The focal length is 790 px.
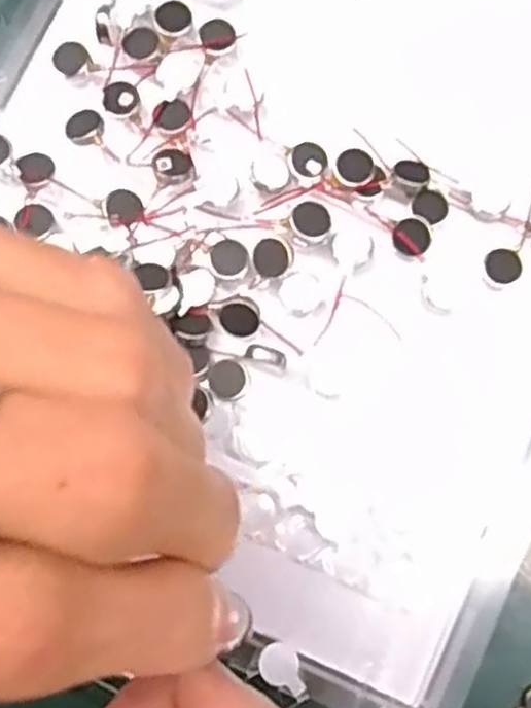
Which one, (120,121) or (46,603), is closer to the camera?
(46,603)

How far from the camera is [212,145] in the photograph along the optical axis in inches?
7.81

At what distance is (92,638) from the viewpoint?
0.293ft

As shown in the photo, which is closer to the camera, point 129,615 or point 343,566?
point 129,615

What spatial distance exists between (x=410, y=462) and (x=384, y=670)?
0.047m

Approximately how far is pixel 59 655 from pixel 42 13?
0.180m

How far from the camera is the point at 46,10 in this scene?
0.214 metres

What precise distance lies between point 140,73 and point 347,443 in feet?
0.346

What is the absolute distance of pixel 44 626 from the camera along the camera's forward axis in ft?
0.275

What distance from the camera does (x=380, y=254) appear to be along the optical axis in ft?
0.637

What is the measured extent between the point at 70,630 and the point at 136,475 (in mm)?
18

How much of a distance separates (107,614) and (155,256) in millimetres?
110

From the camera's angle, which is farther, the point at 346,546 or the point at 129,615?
the point at 346,546

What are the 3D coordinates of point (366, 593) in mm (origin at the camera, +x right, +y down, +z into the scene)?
(23, 55, 182)

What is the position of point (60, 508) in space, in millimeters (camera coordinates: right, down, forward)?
(-21, 16, 83)

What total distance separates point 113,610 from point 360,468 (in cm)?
10.3

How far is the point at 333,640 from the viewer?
0.181 meters

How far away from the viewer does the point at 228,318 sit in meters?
0.188

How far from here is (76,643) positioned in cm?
8.8

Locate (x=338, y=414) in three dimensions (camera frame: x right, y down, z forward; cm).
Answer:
(1.7, 1.4, 18.9)

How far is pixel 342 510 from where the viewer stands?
186mm
